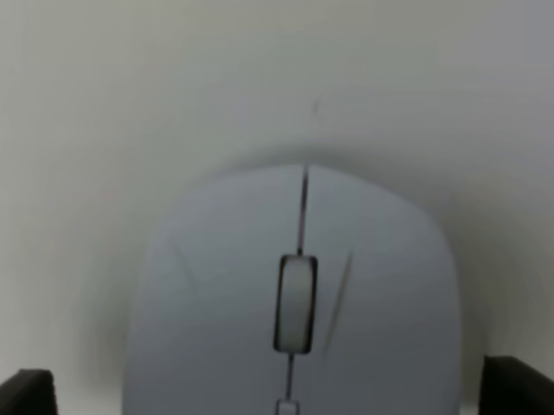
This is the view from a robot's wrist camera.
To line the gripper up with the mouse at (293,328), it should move 0.5 centimetres right and 2.1 centimetres up.
